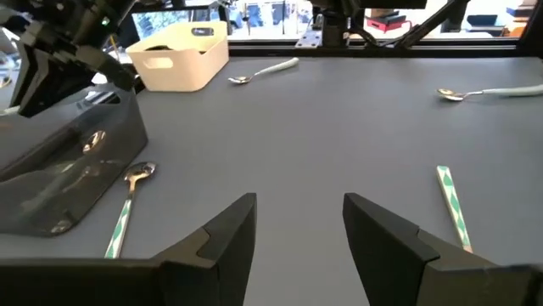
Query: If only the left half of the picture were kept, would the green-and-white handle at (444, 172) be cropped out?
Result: yes
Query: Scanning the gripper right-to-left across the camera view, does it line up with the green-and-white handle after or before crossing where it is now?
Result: before
